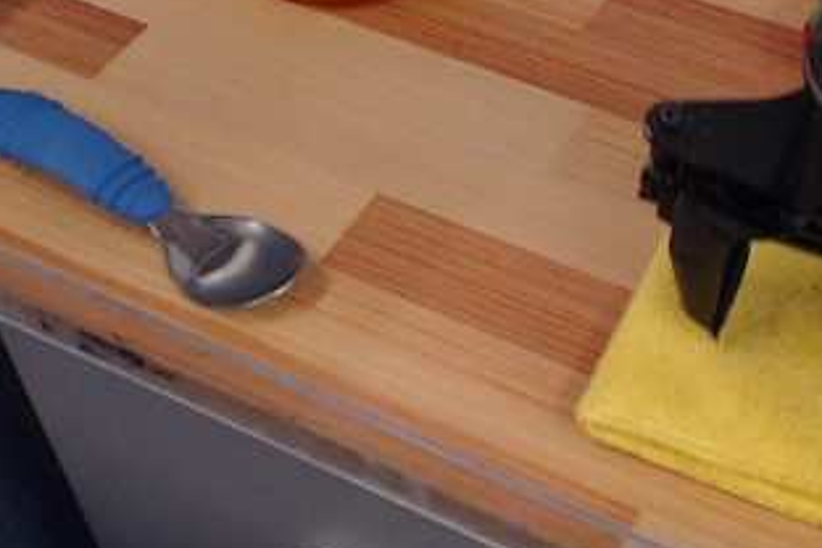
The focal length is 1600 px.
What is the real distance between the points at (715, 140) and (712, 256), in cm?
3.2
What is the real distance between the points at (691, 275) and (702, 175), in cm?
3.2
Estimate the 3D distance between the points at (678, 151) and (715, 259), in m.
0.032
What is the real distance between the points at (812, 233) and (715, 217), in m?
0.023
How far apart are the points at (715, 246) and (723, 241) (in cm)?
0.4
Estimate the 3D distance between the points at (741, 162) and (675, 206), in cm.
2.1
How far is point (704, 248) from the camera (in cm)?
38.0
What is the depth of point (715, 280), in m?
0.391
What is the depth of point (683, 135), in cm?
36.5
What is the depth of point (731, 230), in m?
0.377
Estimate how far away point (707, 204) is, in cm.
37.3
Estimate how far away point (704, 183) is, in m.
0.374
